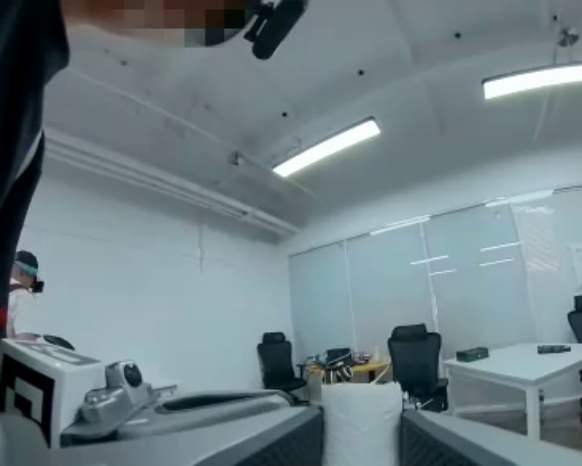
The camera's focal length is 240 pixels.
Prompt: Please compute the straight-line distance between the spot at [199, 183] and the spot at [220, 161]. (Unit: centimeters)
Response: 41.8 centimeters

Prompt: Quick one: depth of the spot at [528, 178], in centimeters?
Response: 175.6 centimeters

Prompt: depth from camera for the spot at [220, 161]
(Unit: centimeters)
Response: 345.7 centimeters

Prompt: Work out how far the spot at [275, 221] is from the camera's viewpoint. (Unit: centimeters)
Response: 342.6 centimeters

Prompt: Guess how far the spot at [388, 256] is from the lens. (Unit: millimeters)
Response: 2653 millimeters

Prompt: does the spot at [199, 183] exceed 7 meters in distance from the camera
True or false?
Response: False

